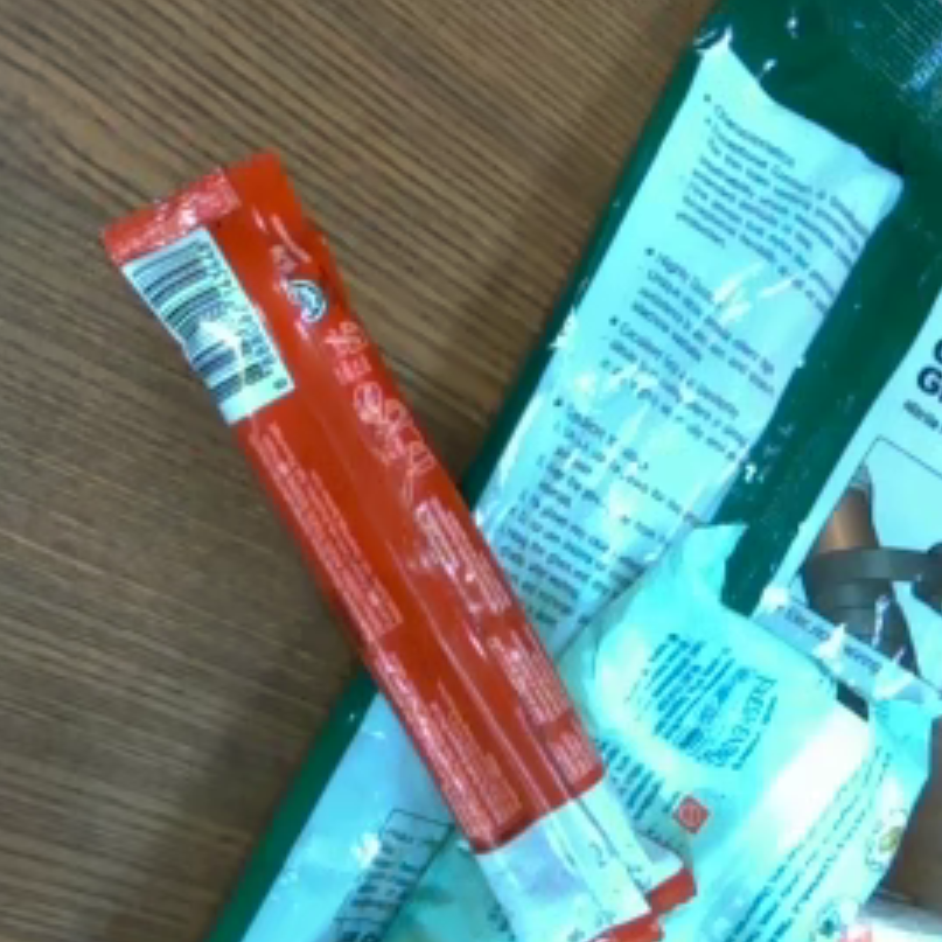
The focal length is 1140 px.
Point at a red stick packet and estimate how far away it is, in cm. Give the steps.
Position in the image: (222, 257)
Opposite edges: (346, 621), (482, 543)
Span in the image = √((482 − 346)² + (621 − 543)²) = 157 px
Actual span ≈ 2.7 cm
Distance from the camera = focal length × actual span ÷ span in the image = 1140 × 2.7 ÷ 157 = 19.6 cm
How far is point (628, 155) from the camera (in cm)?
22.5
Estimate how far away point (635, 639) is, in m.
0.204
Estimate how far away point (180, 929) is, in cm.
20.9
